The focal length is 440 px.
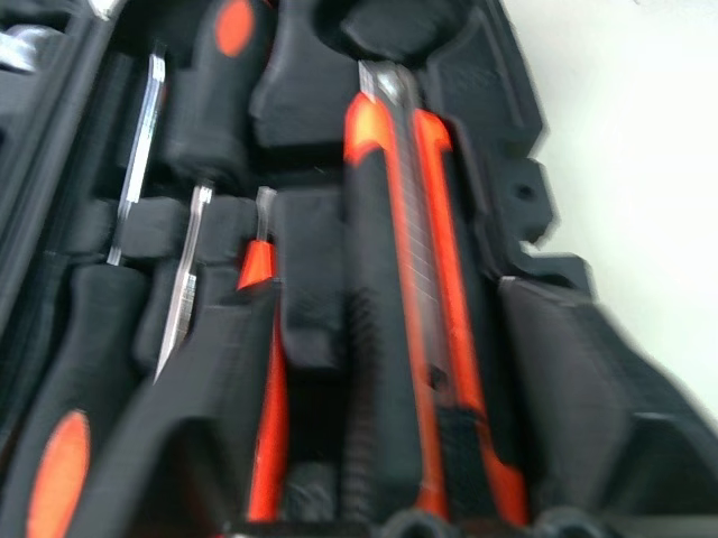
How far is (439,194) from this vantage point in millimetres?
116

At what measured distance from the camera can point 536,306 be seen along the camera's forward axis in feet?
0.300

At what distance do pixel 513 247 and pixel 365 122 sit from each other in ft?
0.175

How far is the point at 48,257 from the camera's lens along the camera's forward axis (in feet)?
0.401

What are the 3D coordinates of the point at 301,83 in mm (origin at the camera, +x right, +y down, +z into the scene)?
(-17, -60, 140)

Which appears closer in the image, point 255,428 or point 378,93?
point 255,428

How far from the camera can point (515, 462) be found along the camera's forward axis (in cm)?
9.3

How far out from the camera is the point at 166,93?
15.8cm

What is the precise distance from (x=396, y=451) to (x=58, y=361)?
0.085 meters

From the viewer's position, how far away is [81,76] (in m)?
0.152

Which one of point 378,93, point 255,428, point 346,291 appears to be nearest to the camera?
point 255,428

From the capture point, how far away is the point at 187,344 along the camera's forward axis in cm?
7.5

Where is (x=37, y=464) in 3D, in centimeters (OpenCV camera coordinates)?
(-7.0, 4.3, 9.7)

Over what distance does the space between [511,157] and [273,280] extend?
0.232 feet

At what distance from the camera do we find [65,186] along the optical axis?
0.436 feet

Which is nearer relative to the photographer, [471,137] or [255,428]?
[255,428]

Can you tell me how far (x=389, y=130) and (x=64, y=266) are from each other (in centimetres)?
9.7

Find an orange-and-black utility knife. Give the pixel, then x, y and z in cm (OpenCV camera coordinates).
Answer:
[393, 280], at (0.8, 0.2, 10.0)
